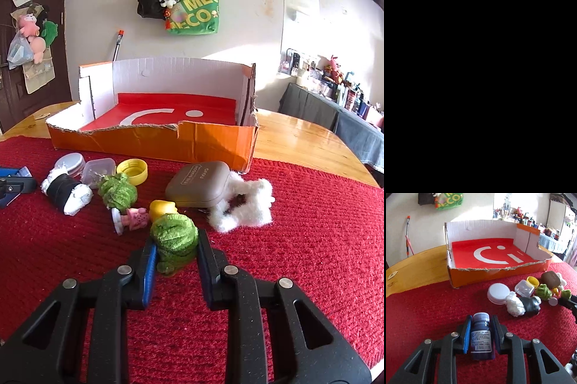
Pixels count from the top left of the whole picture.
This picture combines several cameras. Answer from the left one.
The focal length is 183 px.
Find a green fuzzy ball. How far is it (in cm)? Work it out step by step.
Location: (175, 235)
Opposite edges: (157, 246), (198, 238)
Span in the image = sqrt((198 - 157)^2 + (246 - 238)^2) = 42 px
Actual span: about 2.4 cm
Distance = focal length * actual span / span in the image = 183 * 2.4 / 42 = 10.5 cm
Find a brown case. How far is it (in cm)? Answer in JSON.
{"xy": [198, 185], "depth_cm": 13.5}
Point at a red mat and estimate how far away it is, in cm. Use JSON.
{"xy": [310, 236], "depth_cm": 12.6}
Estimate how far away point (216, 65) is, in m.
0.287
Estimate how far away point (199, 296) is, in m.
0.100
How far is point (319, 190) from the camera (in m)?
0.171
